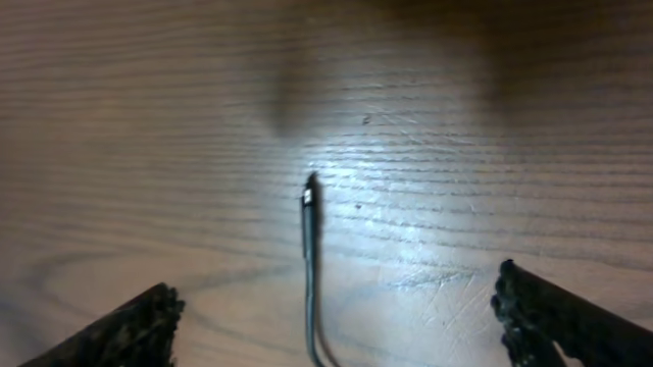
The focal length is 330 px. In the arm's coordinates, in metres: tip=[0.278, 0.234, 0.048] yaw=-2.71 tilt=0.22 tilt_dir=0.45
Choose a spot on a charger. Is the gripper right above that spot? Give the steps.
Charger: pixel (309, 245)
Where the gripper would land: (352, 206)
Gap right in the picture ≈ -0.019 m
Gap up in the picture ≈ -0.023 m
Picture right, in the arm's axes = (cos(yaw), sin(yaw)) = (cos(-2.71), sin(-2.71)) = (-0.908, -0.418)
Picture up, in the arm's axes = (-sin(yaw), cos(yaw)) = (0.418, -0.908)
Move = gap right · picture right + gap up · picture up = -0.019 · (-0.908, -0.418) + (-0.023) · (0.418, -0.908) = (0.008, 0.029) m
Goal = tip + move = (0.278, 0.234) + (0.008, 0.029) = (0.286, 0.263) m
Length of the move = √(0.008² + 0.029²) = 0.030 m
Lined up (within 0.02 m)? 0.030 ≥ 0.02, so no
